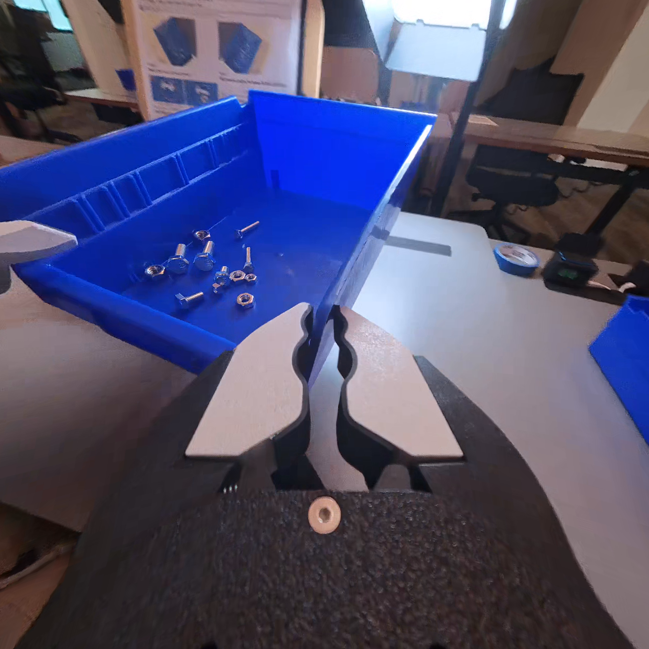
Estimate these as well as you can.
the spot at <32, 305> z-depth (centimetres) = 40.0
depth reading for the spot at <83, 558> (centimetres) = 4.7
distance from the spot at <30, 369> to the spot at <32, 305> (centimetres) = 13.4
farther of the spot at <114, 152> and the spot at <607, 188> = spot at <607, 188>
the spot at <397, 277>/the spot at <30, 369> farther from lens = spot at <397, 277>
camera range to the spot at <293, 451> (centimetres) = 7.3
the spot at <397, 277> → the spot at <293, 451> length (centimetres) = 47.4
